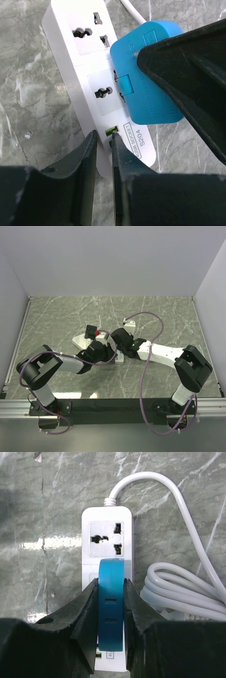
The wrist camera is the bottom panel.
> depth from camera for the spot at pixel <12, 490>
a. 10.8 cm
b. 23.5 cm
b
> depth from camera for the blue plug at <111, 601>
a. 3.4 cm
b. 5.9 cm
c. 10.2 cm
c
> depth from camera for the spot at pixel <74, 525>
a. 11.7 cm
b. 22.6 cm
b
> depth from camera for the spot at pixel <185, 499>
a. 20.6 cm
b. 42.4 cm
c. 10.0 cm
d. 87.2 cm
a
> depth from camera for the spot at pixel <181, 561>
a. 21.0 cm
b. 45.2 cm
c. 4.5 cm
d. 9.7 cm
a
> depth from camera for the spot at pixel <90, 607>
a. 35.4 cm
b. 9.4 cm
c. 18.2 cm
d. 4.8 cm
b
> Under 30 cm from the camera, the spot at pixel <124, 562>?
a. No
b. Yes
b
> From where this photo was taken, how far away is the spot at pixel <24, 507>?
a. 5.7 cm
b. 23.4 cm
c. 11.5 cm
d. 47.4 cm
b
